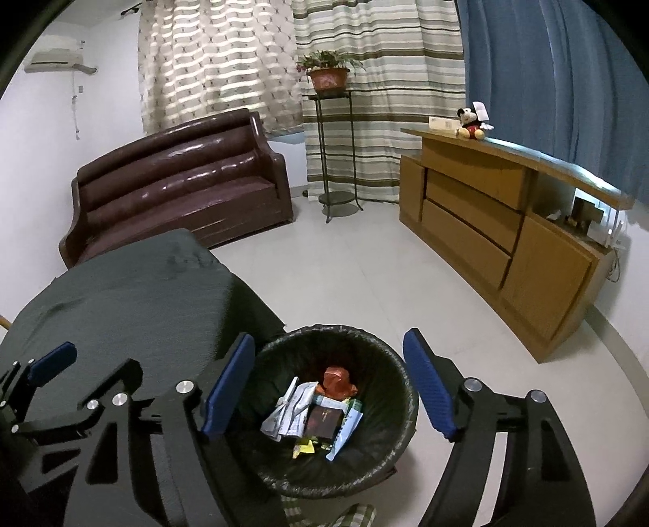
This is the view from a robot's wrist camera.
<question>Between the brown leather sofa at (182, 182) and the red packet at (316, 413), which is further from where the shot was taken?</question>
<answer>The brown leather sofa.</answer>
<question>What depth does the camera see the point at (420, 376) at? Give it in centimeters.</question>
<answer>9.1 cm.</answer>
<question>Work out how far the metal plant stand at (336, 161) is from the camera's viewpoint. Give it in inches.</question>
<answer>74.8 in.</answer>
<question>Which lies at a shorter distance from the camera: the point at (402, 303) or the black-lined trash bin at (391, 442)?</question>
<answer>The black-lined trash bin at (391, 442).</answer>
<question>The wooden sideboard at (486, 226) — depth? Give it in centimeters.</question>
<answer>86.8 cm.</answer>
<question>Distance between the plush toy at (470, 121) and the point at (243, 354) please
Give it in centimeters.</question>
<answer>133.8 cm.</answer>
